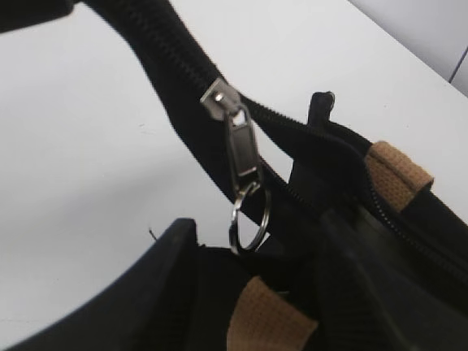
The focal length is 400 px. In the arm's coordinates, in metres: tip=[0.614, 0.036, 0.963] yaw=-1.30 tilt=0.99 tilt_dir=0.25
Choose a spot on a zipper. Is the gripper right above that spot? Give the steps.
Zipper: pixel (241, 148)
Where the gripper would land: (255, 275)
Offset right in the image: about -0.005 m
Offset up in the image: about 0.025 m
Image right, in the arm's axes = (cos(yaw), sin(yaw)) = (cos(-1.30), sin(-1.30)) = (0.267, -0.964)
Image up, in the arm's axes = (-sin(yaw), cos(yaw)) = (0.964, 0.267)
Move = offset right * image right + offset up * image up = -0.005 * (0.267, -0.964) + 0.025 * (0.964, 0.267) = (0.023, 0.011) m
Goal = tip + move = (0.614, 0.036) + (0.023, 0.011) = (0.637, 0.047) m
Distance to move = sqrt(0.023^2 + 0.011^2) = 0.025 m
Lined up (within 0.02 m)? 0.025 >= 0.02, so no
